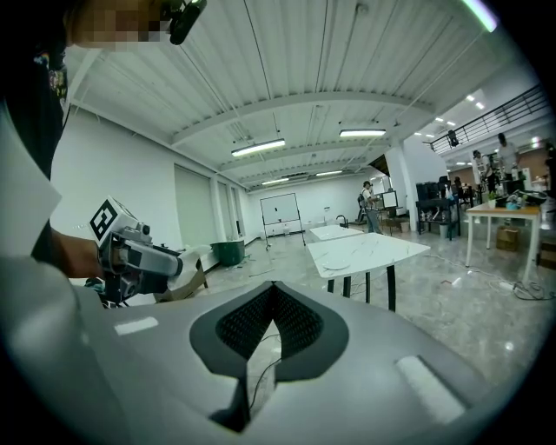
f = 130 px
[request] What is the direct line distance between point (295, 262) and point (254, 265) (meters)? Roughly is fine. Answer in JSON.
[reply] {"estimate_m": 1.0}
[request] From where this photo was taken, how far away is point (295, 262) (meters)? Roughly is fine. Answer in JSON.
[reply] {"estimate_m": 2.8}
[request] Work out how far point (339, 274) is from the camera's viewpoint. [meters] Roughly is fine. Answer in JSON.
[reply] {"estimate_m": 0.6}
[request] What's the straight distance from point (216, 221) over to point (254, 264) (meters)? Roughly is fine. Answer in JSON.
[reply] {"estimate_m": 1.9}
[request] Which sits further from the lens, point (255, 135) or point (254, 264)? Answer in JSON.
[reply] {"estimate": "point (254, 264)"}
